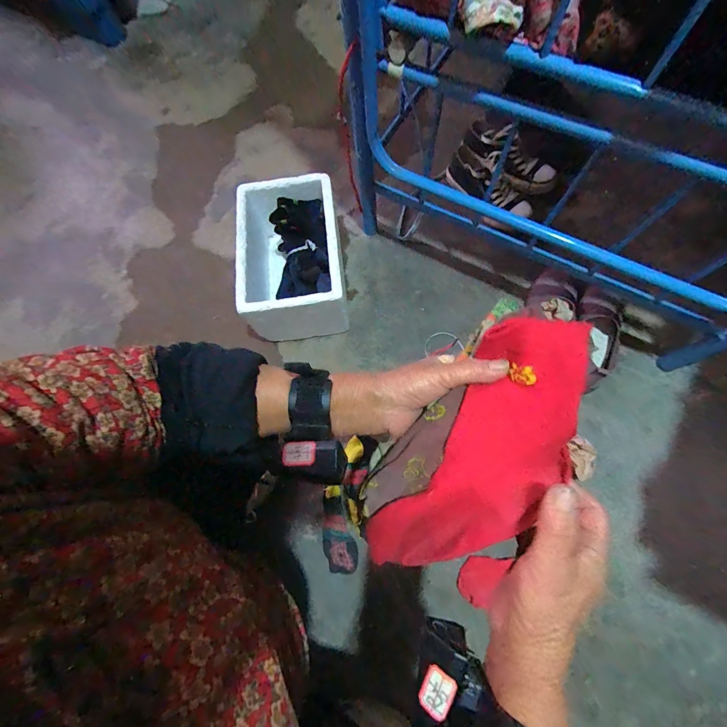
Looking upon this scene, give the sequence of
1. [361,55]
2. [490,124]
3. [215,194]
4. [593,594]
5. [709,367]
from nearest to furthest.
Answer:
[593,594] → [361,55] → [709,367] → [490,124] → [215,194]

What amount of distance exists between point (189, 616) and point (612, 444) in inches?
26.23

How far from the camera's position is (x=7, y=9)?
1089mm

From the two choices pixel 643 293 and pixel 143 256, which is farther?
pixel 143 256

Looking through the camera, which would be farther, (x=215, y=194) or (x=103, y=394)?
(x=215, y=194)

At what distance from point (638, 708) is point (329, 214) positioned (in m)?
0.922

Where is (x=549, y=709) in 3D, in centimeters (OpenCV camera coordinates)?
(10.9, 20.1, 19.1)

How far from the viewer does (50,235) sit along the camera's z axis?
0.946m

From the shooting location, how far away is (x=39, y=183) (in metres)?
0.972

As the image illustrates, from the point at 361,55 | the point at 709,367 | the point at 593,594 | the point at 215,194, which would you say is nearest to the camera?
the point at 593,594

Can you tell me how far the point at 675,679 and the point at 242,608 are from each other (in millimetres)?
695

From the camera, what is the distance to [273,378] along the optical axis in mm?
284

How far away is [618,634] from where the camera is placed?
51.3 centimetres

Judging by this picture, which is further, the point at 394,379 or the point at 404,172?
the point at 404,172

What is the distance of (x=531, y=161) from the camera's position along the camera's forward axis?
2.433 feet

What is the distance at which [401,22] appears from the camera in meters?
0.395

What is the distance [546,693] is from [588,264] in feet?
1.831

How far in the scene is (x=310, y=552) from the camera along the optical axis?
57.3 cm

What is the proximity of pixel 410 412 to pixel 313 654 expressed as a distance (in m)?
0.517

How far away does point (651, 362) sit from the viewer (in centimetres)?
62.6

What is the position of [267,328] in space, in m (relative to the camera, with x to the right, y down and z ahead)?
(-0.182, -0.066, 0.622)

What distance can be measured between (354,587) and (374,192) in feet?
2.409

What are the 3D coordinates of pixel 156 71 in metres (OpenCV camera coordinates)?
(-0.715, -1.009, 1.134)
